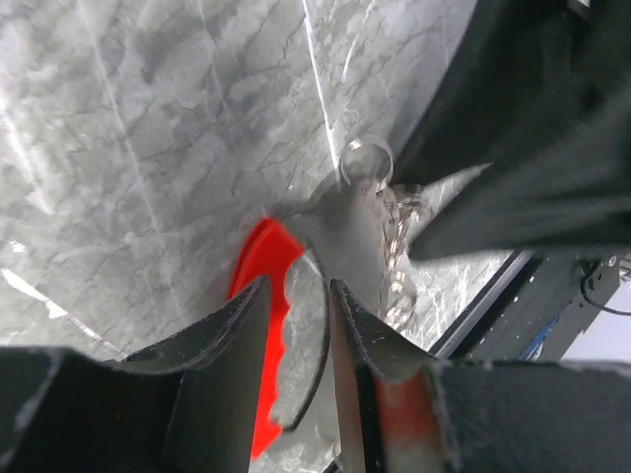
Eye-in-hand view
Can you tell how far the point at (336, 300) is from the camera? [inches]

About 4.7 inches.

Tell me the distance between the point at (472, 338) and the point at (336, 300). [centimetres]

Looks like 19.1 centimetres.

